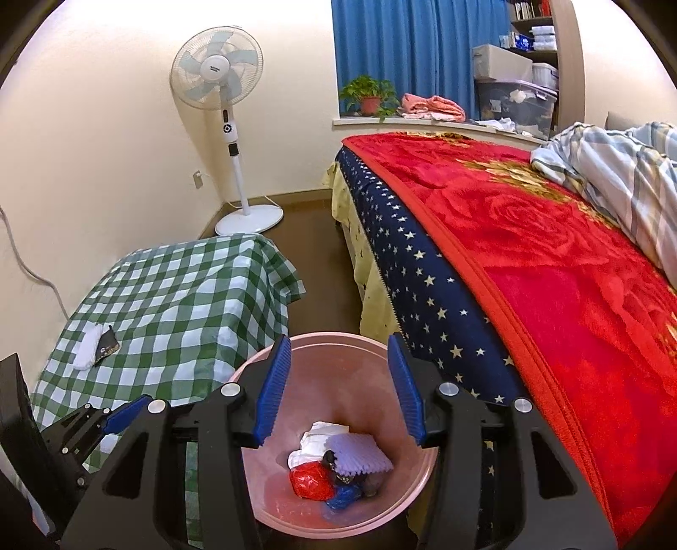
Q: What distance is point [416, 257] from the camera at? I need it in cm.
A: 27.2 cm.
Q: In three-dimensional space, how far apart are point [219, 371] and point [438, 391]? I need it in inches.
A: 11.2 in.
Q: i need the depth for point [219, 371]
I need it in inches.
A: 11.1 in.
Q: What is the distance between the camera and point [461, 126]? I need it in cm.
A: 130.2 cm.
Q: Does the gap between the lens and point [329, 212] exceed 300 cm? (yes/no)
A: No.
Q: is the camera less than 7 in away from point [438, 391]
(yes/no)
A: Yes.
